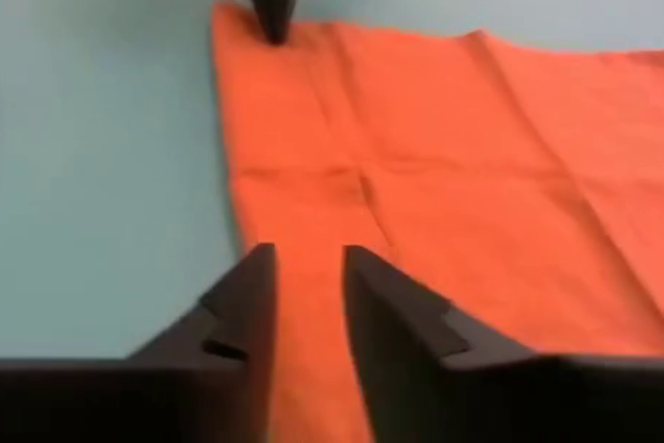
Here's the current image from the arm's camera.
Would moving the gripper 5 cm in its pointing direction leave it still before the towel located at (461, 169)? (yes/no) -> yes
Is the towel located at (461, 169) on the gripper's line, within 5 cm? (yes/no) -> no
